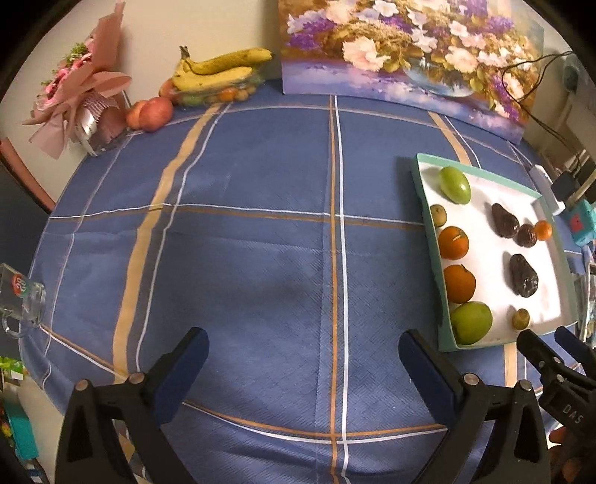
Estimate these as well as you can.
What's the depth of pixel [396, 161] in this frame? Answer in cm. 27cm
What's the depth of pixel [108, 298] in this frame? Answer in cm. 20cm
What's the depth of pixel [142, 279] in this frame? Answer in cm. 21cm
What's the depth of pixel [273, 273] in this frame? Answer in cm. 21cm
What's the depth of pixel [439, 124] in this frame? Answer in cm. 32cm
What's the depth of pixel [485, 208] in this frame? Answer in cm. 24cm
